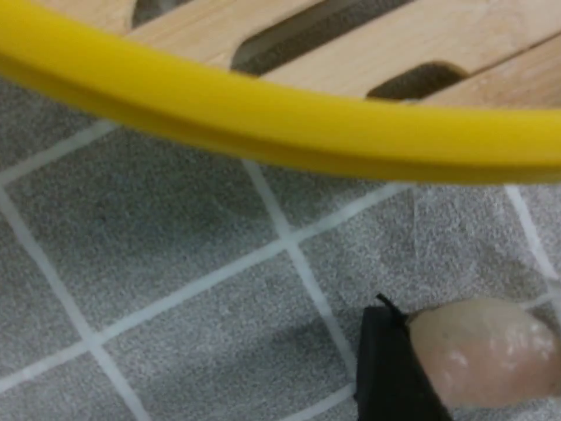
Need depth of point column 131, row 207 from the camera. Roughly is fine. Write numbers in words. eleven centimetres
Need depth of point column 339, row 265 from the camera. Roughly is fine. Write numbers in words. eleven centimetres
Need depth of point column 459, row 352 from the camera. Roughly is fine. Write numbers in words. ten centimetres
Need depth of point column 434, row 224 from the camera. Roughly is fine. Write numbers in words. eleven centimetres
Need depth of point column 220, row 301 from the camera. Roughly is fine. Write numbers in words. eleven centimetres
Need depth of point column 211, row 186 from the camera. Roughly is fine. Write numbers in words. eleven centimetres
